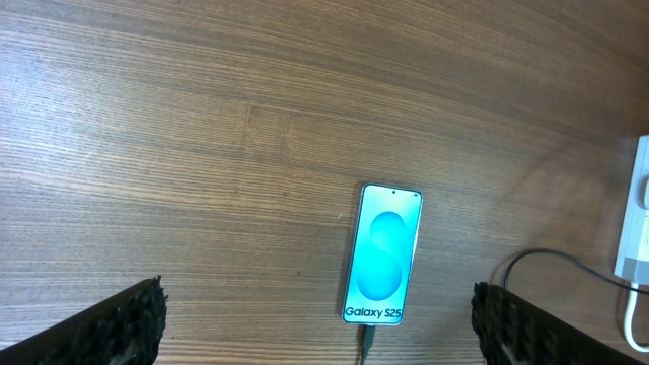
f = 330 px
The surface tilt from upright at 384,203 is 87 deg.
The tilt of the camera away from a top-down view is 17 deg.
